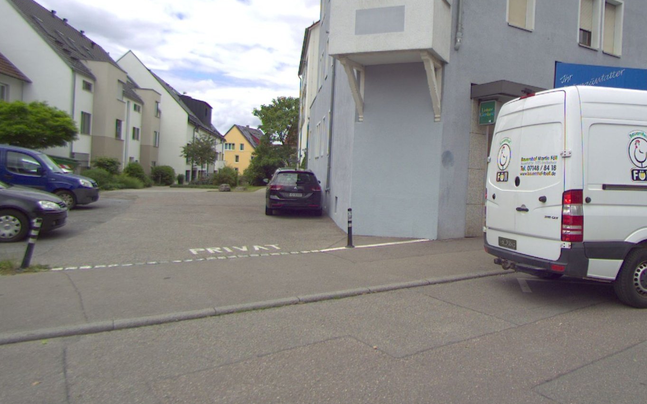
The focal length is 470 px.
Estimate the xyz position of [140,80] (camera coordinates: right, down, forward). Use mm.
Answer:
(-19466, -12634, 52225)

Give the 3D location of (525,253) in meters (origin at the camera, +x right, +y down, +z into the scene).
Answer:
(2.59, 0.63, 5.77)

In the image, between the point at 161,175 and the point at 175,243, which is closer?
the point at 175,243

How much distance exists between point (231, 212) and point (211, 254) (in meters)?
6.31

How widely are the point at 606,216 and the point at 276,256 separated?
16.7ft

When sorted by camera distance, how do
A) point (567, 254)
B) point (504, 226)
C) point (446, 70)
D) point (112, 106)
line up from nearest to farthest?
point (567, 254) < point (504, 226) < point (446, 70) < point (112, 106)

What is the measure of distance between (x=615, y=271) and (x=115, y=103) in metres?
38.0

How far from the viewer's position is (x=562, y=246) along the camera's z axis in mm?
5155

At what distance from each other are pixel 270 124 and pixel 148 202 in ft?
120

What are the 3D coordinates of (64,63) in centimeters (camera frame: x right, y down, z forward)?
(-1602, -836, 3088)

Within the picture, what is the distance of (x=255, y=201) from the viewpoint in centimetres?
1874

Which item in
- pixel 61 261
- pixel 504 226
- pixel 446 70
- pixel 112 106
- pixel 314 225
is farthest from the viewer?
pixel 112 106

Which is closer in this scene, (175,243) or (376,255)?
(376,255)

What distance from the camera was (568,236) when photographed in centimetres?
513

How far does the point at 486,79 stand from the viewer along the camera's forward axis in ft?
32.7

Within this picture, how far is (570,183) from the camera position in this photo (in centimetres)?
508

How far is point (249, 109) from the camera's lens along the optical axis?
56.2 metres

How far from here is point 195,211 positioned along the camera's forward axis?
48.5ft

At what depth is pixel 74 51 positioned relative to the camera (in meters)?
35.8

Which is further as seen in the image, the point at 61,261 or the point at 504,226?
the point at 61,261

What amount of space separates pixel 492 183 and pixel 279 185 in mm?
8812

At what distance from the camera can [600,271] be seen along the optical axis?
5.17 metres

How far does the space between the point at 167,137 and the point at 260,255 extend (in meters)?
48.0
